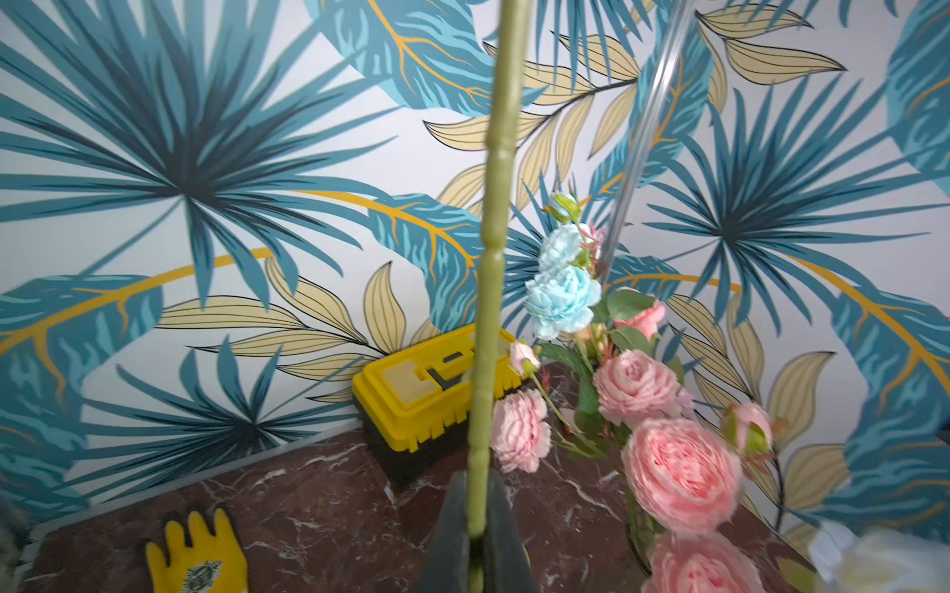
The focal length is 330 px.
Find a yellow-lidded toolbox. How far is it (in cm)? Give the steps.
Position in the image: (410, 388)
Edge pixels: (409, 347), (443, 432)
Span in pixels = sqrt((443 - 409)^2 + (432 - 347)^2) = 92 px
Actual span ≈ 17.2 cm
Depth = focal length * actual span / span in pixels = 330 * 17.2 / 92 = 61.7 cm
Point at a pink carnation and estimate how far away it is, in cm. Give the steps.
Position in the image: (684, 468)
Edge pixels: (650, 513), (714, 435)
Span in pixels = sqrt((714 - 650)^2 + (513 - 435)^2) = 101 px
Actual span ≈ 7.0 cm
Depth = focal length * actual span / span in pixels = 330 * 7.0 / 101 = 22.9 cm
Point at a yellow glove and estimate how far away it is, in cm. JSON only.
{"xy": [209, 567], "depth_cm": 46.8}
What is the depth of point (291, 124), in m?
0.470
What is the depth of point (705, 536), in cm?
23.6
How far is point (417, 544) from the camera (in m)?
0.546
